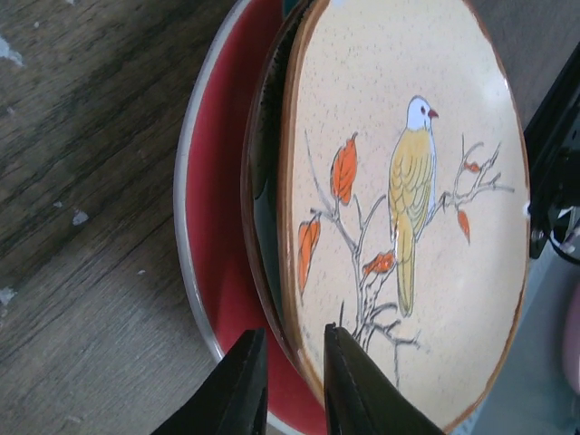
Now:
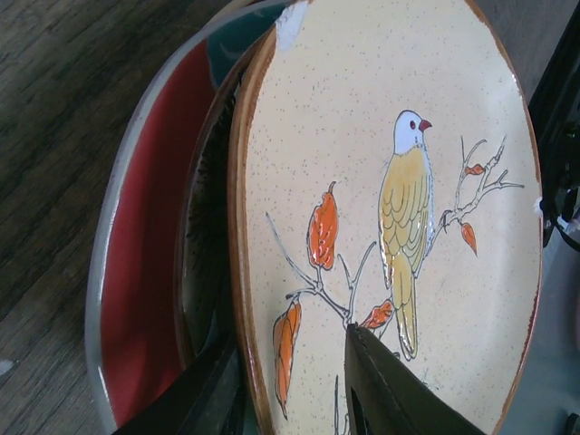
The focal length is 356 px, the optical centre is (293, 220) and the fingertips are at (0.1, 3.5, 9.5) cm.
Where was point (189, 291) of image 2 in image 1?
[255, 147]
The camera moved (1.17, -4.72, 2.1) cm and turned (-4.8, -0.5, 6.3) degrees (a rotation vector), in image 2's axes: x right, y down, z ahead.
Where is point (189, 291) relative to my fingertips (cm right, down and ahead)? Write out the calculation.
Match in image 1: (255, 147)
Lens distortion: small
Without the rotation = (255, 147) rotated by (4.8, 0.5, -6.3) degrees = (248, 120)
Shift in y = 120 - 291 = -171 px
Pixels from centre = 120 - 220 = -100 px
Depth = (focal length × move down - pixels from centre × move ahead) / shift = (356 × (-4.72) - (-100) × 2.1) / (-171) = (-1680.32 - (-210)) / (-171) = -1470.32 / (-171) = 8.6 cm
Right of the camera = (x - centre x) × depth / focal length = (189 - 293) × 8.6 / 356 = -2.5 cm
Down from the camera = (y - centre y) × depth / focal length = (291 - 220) × 8.6 / 356 = 1.7 cm
Offset = (right, down, depth) - fingertips = (-2.5, 1.7, 8.6) - (0.1, 3.5, 9.5) = (-2.6, -1.8, -0.9) cm
Would closing now pinch that exact spot? no
